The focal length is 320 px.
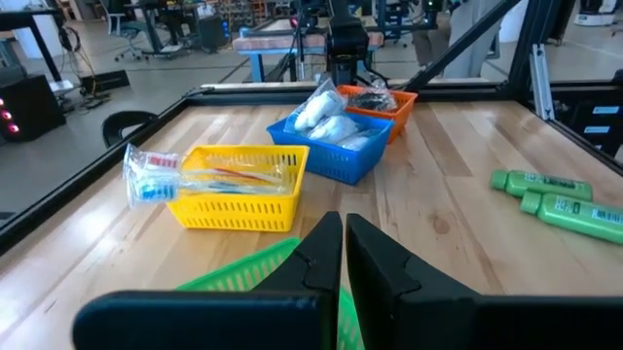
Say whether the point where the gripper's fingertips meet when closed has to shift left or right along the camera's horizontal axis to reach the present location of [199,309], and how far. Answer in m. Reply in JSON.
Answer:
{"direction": "left", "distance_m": 0.023}

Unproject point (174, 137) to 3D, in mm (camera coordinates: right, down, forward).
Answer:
(-261, -76, 592)

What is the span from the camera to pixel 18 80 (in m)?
2.817

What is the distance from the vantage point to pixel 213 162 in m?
0.414

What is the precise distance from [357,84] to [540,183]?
1.382 feet

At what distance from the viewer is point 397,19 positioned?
187.2 cm

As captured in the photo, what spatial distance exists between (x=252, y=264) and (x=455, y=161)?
1.145ft

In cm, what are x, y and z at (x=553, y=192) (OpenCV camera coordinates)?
(27.1, 1.6, 35.3)

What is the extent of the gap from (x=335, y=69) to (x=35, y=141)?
3.364m

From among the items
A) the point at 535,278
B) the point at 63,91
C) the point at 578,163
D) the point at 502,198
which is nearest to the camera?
the point at 535,278

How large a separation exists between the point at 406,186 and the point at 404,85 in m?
0.377

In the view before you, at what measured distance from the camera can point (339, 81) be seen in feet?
2.216

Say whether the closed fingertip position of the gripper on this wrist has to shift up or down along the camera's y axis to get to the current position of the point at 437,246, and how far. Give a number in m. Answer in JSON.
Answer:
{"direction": "down", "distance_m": 0.051}

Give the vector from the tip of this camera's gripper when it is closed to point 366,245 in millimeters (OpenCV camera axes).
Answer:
(3, -2, -30)

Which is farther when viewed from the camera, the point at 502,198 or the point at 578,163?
the point at 578,163

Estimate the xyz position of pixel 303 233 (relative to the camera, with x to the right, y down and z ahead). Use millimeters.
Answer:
(-11, 62, 349)

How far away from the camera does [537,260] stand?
11.75 inches

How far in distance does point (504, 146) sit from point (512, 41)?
12.71 inches

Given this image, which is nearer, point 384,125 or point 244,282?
point 244,282

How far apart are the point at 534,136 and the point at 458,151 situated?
0.147 metres

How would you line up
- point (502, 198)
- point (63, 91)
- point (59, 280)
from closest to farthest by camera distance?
point (59, 280) → point (502, 198) → point (63, 91)

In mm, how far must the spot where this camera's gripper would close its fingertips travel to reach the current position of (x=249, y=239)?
253

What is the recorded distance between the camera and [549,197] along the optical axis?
13.37 inches

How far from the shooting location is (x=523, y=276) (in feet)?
0.928

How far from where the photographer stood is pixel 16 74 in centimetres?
289.7

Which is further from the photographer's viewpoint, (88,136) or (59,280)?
(88,136)

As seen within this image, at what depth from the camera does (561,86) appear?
0.677 m
